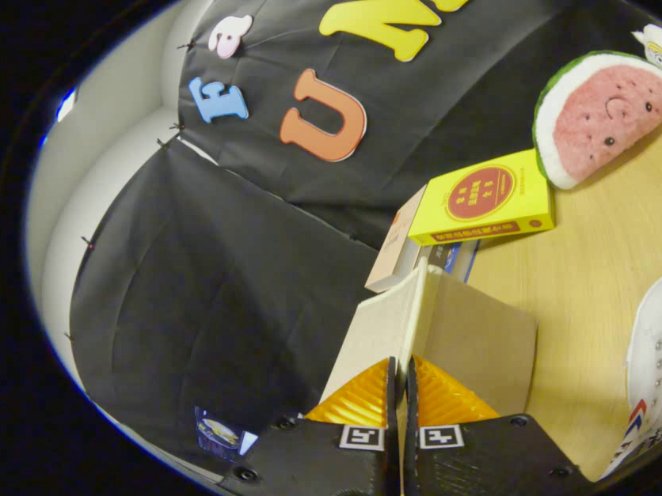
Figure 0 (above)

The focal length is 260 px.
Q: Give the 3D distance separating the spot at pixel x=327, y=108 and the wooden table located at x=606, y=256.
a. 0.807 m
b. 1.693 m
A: a
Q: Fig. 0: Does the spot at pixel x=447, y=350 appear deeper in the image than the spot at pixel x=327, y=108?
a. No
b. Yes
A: a
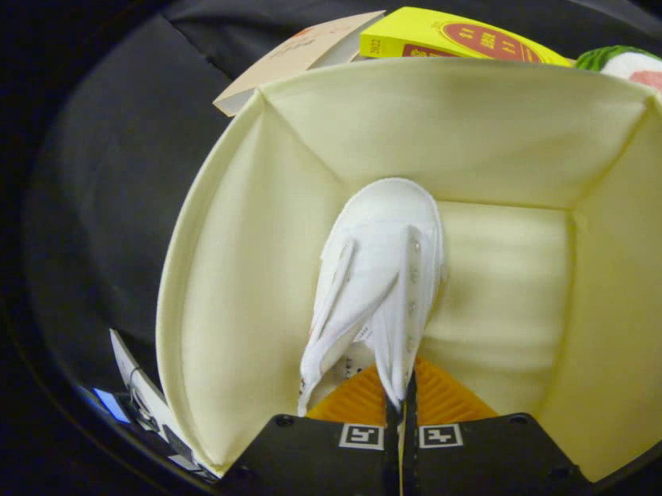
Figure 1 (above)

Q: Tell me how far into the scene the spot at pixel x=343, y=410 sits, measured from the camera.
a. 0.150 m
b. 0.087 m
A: b
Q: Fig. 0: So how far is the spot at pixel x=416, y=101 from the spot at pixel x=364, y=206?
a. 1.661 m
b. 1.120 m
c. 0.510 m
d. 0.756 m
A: c
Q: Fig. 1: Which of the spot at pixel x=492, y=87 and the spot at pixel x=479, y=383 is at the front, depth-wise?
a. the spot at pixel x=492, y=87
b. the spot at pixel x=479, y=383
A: a
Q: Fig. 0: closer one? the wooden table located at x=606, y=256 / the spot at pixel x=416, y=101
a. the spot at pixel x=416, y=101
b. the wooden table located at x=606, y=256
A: b
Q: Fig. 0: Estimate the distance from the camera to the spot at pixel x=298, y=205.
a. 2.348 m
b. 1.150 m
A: b
